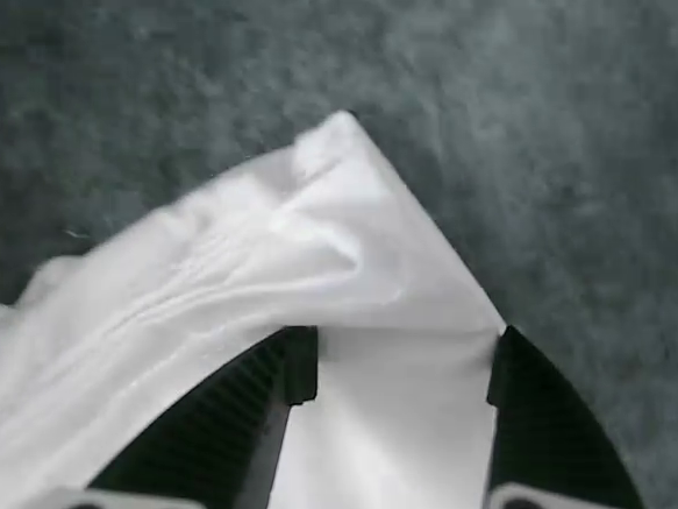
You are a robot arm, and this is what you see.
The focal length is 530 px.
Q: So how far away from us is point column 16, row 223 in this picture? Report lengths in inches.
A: roughly 5.9 in
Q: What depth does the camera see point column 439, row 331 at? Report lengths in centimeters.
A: roughly 14.1 cm
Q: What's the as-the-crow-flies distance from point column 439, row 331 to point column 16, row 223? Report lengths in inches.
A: roughly 4.8 in
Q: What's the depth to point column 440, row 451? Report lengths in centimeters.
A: roughly 15.4 cm
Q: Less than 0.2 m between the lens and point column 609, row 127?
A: yes
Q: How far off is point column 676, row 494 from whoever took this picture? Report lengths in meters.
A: roughly 0.169 m
